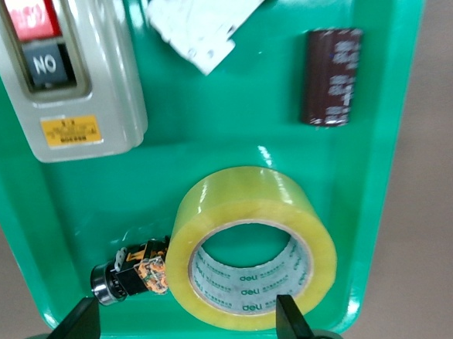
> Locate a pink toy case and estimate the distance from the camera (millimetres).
Not in view.
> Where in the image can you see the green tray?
190,146
